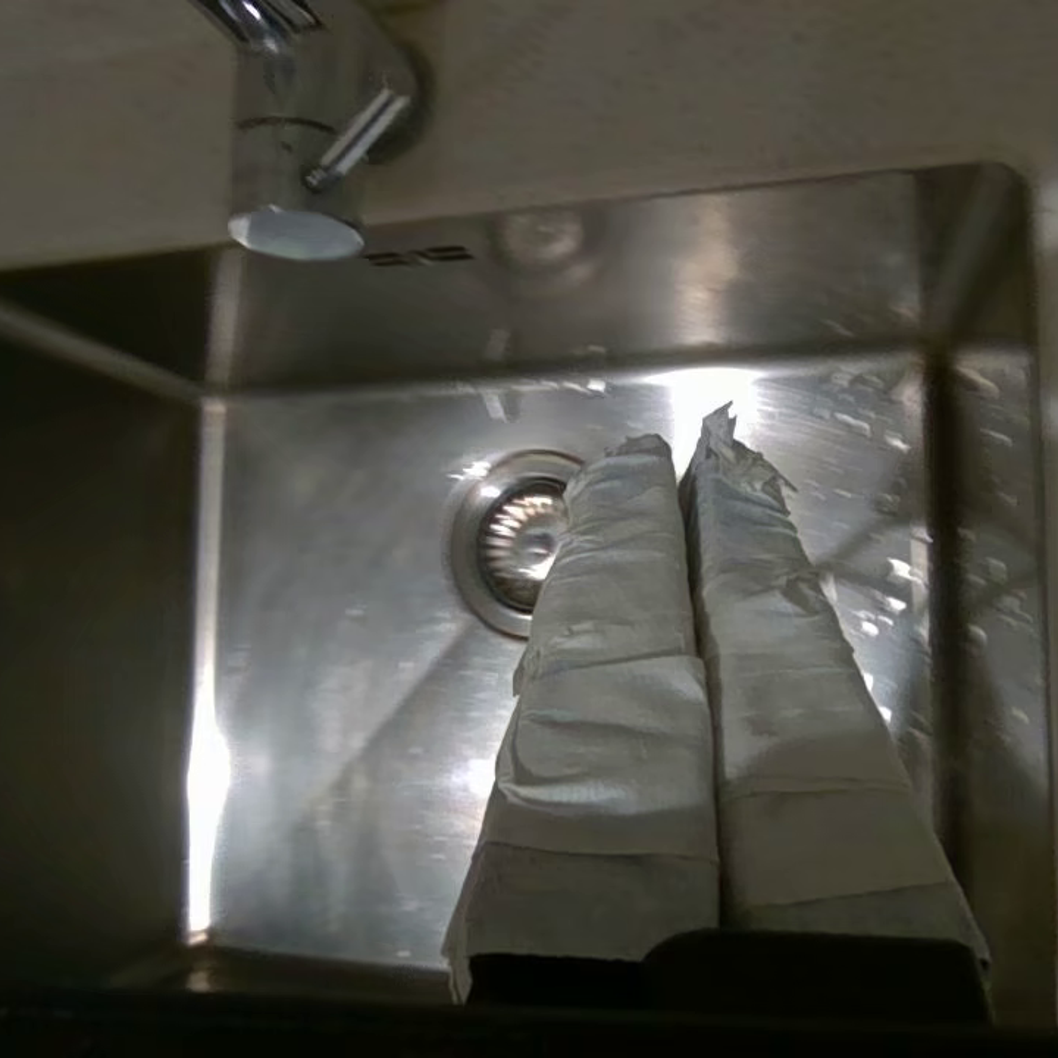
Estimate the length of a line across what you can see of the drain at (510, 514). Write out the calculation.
Real span: about 10.7 cm
Endpoints: (474, 612), (534, 451)
Span in pixels = sqrt((534 - 474)^2 + (612 - 451)^2) = 172 px
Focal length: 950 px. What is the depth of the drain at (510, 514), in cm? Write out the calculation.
Depth = focal length * real span / span in pixels = 950 * 10.7 / 172 = 59.1 cm
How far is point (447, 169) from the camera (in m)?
0.38
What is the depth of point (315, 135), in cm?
33.3
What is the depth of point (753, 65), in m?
0.35
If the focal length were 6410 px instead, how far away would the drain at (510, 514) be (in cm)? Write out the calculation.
Depth = focal length * real span / span in pixels = 6410 * 10.7 / 172 = 398.8 cm
